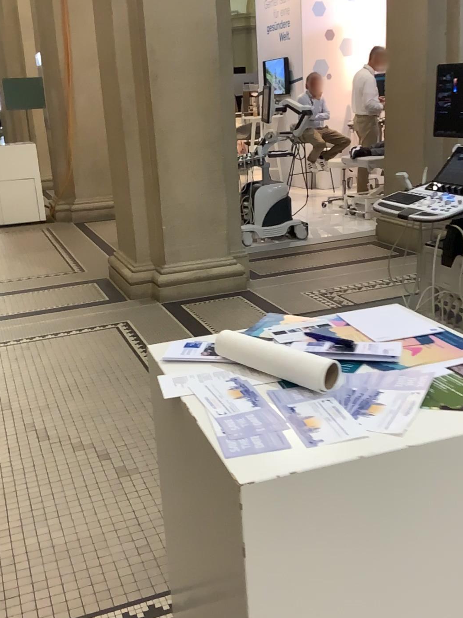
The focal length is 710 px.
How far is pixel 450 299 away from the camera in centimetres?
347

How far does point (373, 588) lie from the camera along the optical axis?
1.05 m

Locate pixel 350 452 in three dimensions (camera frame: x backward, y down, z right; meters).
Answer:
(-0.99, 0.20, 0.17)

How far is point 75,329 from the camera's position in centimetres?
477

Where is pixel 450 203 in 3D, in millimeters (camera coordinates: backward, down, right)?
(-3184, -475, 986)

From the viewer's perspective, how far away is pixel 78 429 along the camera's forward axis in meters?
3.37

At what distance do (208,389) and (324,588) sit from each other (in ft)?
1.26

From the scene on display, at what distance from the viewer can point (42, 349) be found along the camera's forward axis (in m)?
4.44

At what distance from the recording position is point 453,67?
11.0ft

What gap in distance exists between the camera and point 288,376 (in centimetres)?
122

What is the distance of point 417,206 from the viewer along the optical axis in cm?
324

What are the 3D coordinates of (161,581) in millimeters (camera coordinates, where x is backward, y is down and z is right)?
(-2263, 867, -221)

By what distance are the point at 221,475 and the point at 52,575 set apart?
161 centimetres

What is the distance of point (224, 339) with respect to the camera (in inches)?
52.9

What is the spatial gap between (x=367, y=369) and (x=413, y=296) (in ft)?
8.79

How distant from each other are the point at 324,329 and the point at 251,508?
57 cm
